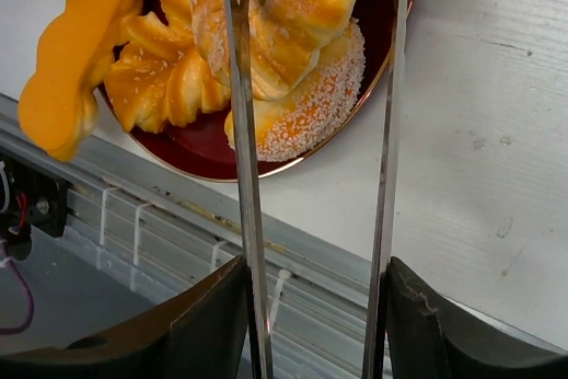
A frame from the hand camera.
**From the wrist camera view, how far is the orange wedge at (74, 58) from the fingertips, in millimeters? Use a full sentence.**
From the fingertips, the distance to the orange wedge at (74, 58) comes to 299 mm.

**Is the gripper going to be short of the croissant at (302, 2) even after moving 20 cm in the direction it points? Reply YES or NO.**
NO.

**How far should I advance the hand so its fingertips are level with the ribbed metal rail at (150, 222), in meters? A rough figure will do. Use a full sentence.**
The fingertips would draw level with the ribbed metal rail at (150, 222) after a forward move of 0.17 m.

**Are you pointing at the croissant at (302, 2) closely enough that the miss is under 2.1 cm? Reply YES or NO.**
NO.

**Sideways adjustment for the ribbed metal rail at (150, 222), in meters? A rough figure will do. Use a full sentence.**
To line the gripper up with the ribbed metal rail at (150, 222), it needs to move 0.17 m to the left.

